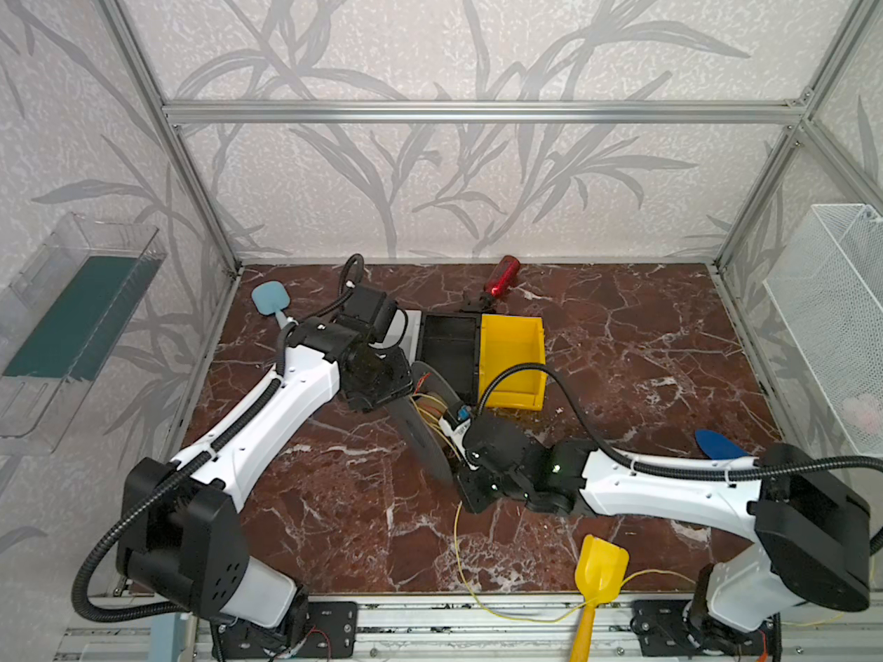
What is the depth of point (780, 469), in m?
0.463
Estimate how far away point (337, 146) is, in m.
1.048
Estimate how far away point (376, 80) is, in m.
0.941
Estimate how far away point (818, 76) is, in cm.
91.8
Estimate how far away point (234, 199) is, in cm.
113.8
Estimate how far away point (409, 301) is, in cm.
116.8
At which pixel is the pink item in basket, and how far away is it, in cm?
(864, 409), 74.4 cm
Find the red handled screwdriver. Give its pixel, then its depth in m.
(506, 272), 1.183 m
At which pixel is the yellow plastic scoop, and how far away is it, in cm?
(601, 564), 80.4 cm
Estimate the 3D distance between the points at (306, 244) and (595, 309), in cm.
69.6
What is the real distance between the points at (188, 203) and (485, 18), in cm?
70.7
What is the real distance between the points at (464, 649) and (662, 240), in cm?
96.0
